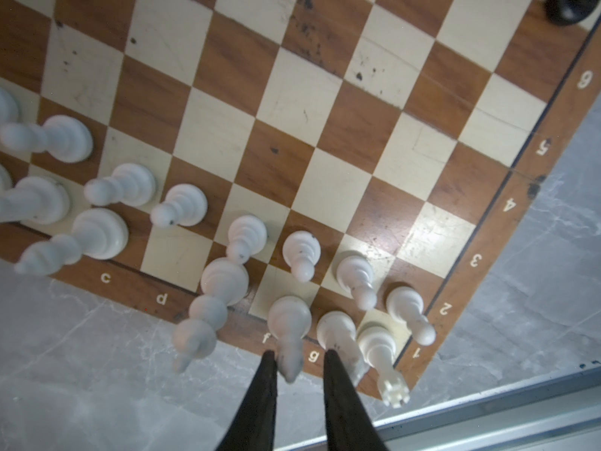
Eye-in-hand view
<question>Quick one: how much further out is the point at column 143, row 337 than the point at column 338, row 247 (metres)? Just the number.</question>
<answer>0.029</answer>
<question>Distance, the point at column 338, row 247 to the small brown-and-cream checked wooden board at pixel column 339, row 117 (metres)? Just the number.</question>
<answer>0.050</answer>
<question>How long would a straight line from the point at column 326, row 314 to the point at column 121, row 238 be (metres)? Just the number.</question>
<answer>0.092</answer>
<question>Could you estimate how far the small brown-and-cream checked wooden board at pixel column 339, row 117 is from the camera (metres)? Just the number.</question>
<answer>0.098</answer>
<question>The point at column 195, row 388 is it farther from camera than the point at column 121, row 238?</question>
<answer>yes</answer>
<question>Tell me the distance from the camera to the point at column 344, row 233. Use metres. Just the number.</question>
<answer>0.109</answer>
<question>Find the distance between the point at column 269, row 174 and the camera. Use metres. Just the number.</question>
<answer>0.103</answer>
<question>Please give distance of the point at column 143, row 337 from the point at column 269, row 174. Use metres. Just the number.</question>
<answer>0.113</answer>
